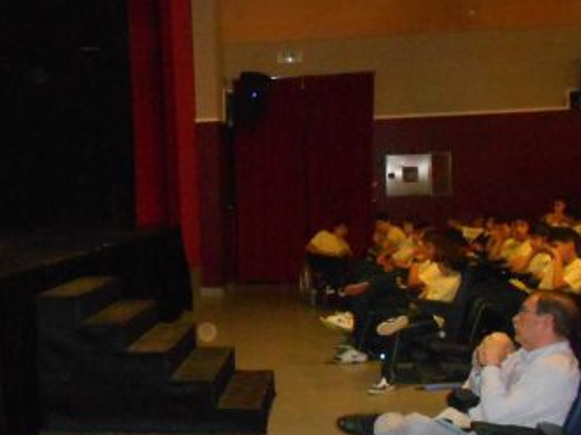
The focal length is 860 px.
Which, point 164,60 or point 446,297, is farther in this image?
point 164,60

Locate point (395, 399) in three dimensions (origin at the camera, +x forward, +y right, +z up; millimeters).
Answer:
(5175, 609, -1065)

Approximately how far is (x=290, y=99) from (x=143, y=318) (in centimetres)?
626

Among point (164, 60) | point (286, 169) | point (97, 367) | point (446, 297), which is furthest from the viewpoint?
point (286, 169)

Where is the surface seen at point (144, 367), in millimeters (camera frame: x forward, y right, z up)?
(4476, -767, -790)

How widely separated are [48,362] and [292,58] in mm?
7056

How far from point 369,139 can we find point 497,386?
7.90 m

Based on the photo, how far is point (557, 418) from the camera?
2.89m

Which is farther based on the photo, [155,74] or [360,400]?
[155,74]

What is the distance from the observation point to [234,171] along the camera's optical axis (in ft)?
35.2

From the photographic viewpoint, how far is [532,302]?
3033 millimetres

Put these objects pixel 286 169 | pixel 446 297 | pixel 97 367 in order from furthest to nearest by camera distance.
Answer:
pixel 286 169
pixel 446 297
pixel 97 367

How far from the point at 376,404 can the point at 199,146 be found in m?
5.18

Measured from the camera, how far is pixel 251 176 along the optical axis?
10729mm

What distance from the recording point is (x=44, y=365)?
176 inches

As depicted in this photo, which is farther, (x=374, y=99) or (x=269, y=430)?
(x=374, y=99)

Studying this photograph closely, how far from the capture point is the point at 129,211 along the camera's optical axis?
9.61 m

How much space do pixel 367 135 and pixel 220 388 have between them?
6462mm

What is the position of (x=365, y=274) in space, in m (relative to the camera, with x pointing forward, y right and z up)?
(7.25, 0.62, -0.47)

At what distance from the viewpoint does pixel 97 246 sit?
5937 millimetres

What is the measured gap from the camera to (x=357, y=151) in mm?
10711

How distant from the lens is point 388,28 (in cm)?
1089

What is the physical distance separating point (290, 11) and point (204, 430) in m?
7.42
